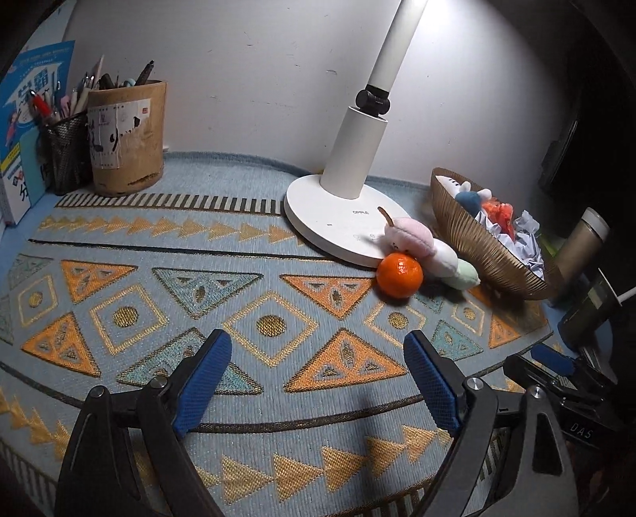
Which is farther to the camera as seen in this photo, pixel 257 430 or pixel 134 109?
pixel 134 109

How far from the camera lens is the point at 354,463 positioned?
0.101 m

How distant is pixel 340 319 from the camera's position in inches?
6.80

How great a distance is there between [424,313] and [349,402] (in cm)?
11.2

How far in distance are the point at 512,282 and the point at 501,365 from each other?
3.57 inches

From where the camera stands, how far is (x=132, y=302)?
0.429ft

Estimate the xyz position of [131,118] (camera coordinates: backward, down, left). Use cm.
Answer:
(-15.2, -14.1, 17.7)

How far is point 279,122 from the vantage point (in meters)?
0.272

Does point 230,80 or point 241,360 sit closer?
point 241,360

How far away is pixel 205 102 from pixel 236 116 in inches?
1.83

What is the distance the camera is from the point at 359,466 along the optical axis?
0.100 m

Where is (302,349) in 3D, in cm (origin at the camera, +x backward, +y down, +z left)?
(-14.8, 5.3, 0.8)

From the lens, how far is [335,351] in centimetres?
15.3

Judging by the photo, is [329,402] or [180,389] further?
[329,402]

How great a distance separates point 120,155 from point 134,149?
0.016m

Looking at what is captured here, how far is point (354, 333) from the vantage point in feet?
0.549

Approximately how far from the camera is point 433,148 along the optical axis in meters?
0.326
